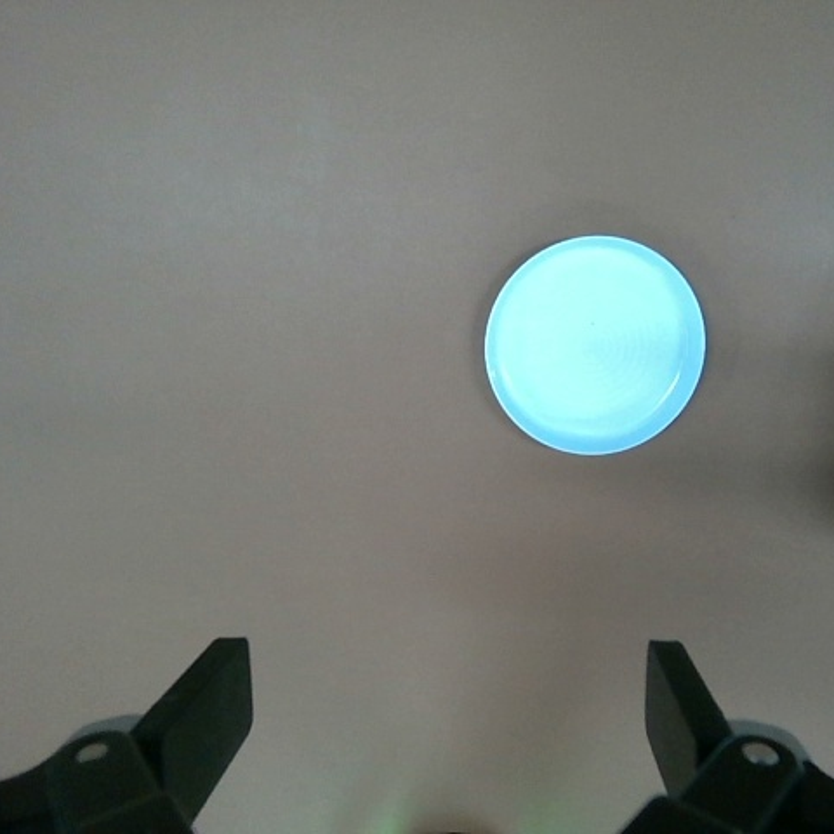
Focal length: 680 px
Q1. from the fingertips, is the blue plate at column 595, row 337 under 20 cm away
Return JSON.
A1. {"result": false}

